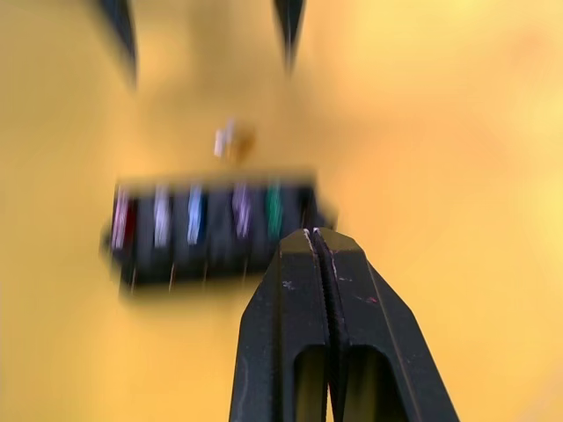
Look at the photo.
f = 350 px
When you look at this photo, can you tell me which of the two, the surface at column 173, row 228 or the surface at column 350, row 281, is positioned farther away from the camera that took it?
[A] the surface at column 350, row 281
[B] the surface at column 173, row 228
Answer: B
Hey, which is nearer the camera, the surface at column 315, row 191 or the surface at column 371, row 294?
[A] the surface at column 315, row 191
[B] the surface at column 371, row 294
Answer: B
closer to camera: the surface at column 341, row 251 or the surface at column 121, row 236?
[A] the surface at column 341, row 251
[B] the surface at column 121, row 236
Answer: A
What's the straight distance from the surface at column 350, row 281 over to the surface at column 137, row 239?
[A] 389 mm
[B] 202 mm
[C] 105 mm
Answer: C
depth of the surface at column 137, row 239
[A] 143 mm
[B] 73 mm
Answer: A
